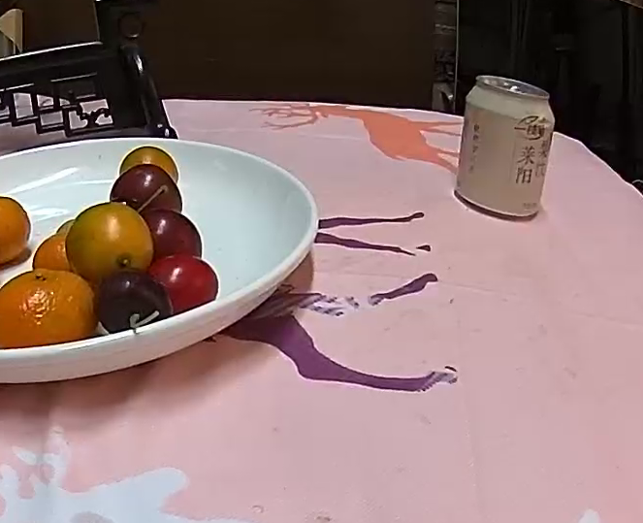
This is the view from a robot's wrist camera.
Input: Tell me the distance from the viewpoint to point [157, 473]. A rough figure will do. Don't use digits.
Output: One hundred eighty-six millimetres
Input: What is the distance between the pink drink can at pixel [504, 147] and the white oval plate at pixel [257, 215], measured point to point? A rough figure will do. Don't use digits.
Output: One hundred eighty millimetres
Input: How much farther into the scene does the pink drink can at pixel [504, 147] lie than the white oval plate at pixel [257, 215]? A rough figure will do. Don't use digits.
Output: Fifty-five millimetres
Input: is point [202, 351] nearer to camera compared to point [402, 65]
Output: Yes
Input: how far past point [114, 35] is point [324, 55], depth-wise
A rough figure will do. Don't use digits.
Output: Six hundred sixty millimetres
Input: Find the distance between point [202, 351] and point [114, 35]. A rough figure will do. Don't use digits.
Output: Three hundred forty-five millimetres
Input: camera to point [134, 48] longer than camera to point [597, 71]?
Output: No
